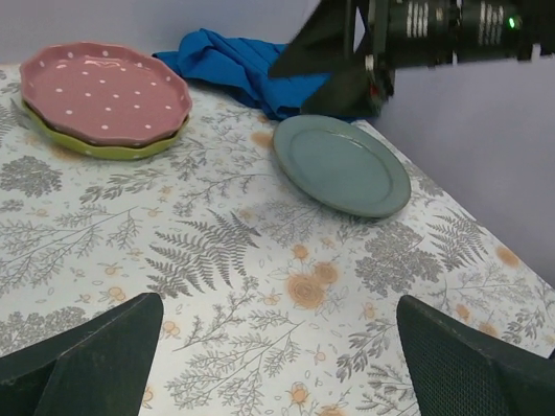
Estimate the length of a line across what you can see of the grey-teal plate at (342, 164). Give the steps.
Physical size ~ 21.7 cm
Edges: (275, 128), (406, 203)
Size in the image = sqrt((406 - 275)**2 + (203 - 128)**2) = 151 px
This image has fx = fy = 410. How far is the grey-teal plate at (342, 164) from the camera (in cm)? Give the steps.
Depth = focal length * physical size / size in the image = 410 * 21.7 / 151 = 58.9 cm
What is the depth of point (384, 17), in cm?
32.4
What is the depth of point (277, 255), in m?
0.471
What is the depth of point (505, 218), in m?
0.665
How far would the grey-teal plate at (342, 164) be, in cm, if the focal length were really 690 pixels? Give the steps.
Depth = focal length * physical size / size in the image = 690 * 21.7 / 151 = 99.2 cm
